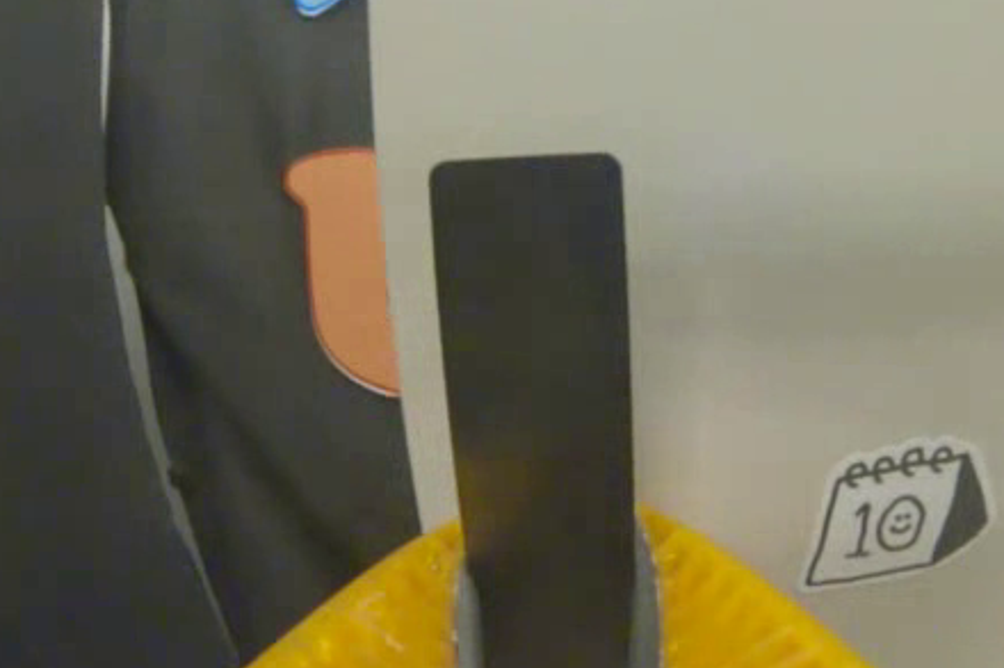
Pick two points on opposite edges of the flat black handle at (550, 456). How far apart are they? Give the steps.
True size ~ 3.1 cm
Endpoints: (453, 461), (630, 453)
Apparent size = sqrt((630 - 453)**2 + (461 - 453)**2) = 177 px
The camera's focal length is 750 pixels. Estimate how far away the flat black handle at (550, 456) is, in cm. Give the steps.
Distance = focal length * true size / apparent size = 750 * 3.1 / 177 = 13.1 cm
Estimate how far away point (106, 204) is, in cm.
94.9
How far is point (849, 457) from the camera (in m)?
0.167
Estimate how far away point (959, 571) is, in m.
0.166
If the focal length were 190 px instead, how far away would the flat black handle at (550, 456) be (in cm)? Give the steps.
Distance = focal length * true size / apparent size = 190 * 3.1 / 177 = 3.3 cm
